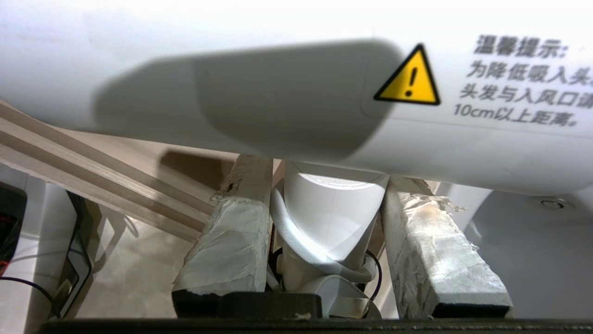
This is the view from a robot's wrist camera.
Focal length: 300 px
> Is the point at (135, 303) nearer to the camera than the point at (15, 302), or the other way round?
The point at (15, 302)
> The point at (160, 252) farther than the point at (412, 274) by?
~805 mm
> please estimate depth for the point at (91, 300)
~833 mm
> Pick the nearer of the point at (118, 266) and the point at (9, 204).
The point at (9, 204)
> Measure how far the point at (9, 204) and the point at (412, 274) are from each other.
~749 mm
